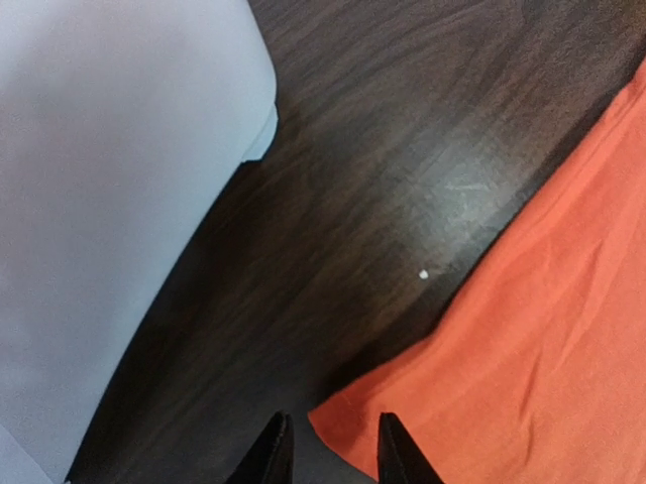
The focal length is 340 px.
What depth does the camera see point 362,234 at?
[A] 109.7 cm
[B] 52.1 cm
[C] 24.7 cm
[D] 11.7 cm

[D]

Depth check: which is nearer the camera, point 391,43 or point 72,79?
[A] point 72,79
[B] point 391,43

[A]

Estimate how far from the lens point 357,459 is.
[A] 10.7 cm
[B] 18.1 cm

[A]

